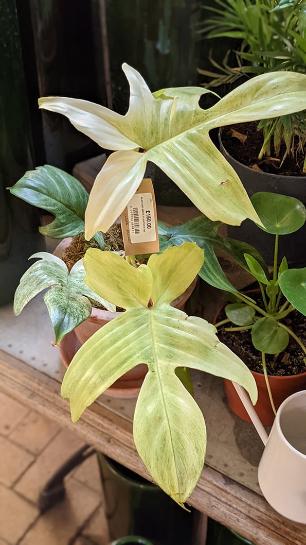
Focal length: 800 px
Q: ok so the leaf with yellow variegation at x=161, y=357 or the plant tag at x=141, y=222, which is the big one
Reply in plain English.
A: Physically, out of the plant tag at x=141, y=222 and the leaf with yellow variegation at x=161, y=357, the larger is the leaf with yellow variegation.
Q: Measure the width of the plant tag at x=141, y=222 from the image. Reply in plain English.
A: To fit around the plant tag at x=141, y=222, the fingers should spread 2.9 centimetres.
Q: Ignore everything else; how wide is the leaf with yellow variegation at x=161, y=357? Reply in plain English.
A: The real width of the leaf with yellow variegation at x=161, y=357 is roughly 12.2 centimetres.
